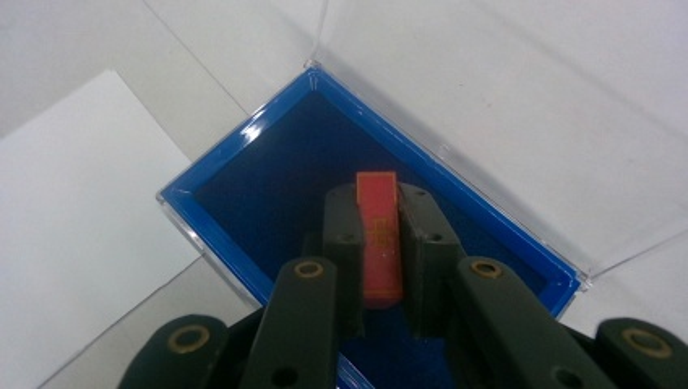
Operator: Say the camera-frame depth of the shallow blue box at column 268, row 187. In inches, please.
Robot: 5.3 inches
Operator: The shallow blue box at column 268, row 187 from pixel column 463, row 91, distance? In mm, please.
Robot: 102 millimeters
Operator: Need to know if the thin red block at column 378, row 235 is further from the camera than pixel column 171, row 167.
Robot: no
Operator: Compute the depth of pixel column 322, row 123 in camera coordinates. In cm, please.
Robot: 14.4 centimeters
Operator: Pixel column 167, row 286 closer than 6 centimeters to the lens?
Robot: no
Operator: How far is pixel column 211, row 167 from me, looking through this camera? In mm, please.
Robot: 136 millimeters
